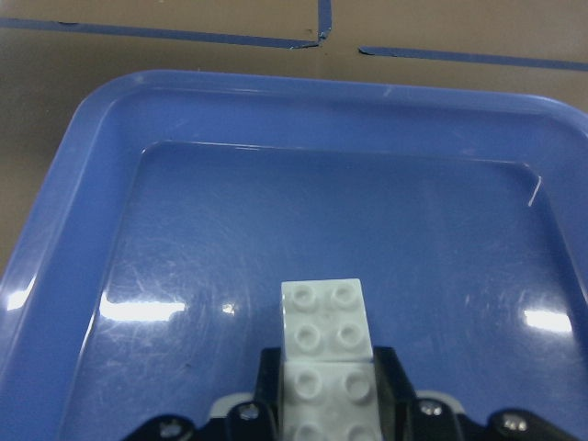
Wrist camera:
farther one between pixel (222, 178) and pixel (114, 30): pixel (114, 30)
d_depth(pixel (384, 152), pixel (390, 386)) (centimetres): 10.6
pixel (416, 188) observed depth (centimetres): 22.5
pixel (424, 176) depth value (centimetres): 22.9
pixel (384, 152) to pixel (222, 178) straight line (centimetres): 9.0
